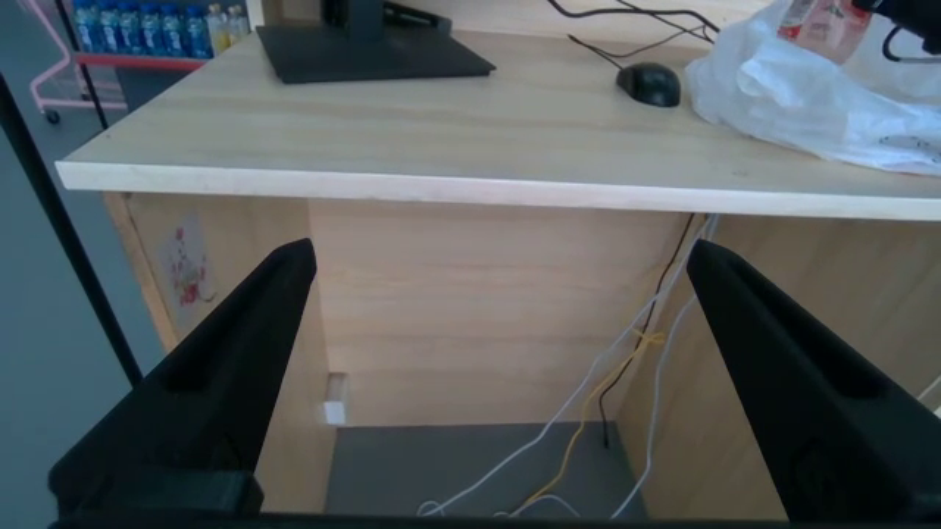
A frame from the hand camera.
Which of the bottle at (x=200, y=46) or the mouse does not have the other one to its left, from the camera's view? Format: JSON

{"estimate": "the bottle"}

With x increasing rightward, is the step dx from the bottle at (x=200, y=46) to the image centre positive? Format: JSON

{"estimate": "yes"}

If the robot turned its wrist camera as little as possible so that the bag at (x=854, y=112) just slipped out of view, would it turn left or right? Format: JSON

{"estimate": "left"}

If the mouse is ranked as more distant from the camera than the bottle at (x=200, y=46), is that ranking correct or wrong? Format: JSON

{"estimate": "wrong"}

